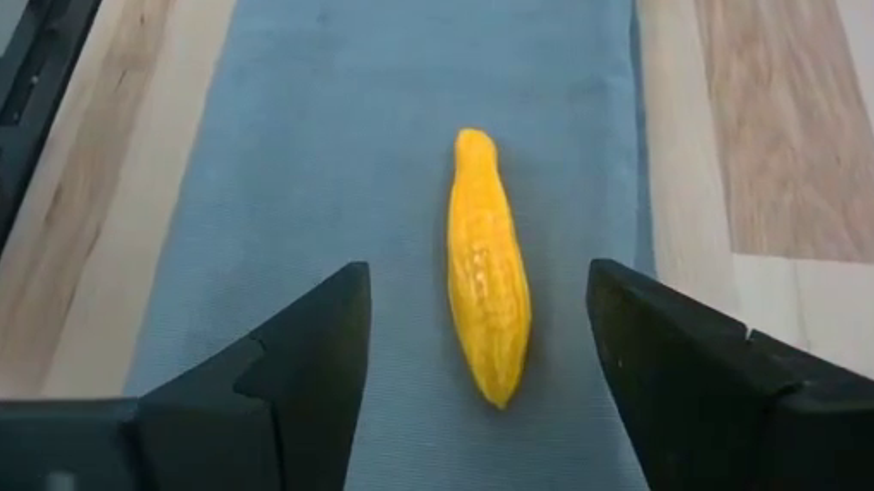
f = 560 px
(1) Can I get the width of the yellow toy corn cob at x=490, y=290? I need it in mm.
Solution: About 17 mm.
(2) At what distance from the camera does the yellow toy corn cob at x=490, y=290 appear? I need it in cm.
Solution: Roughly 12.0 cm.
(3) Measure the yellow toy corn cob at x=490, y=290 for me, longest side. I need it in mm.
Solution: 65 mm end to end.
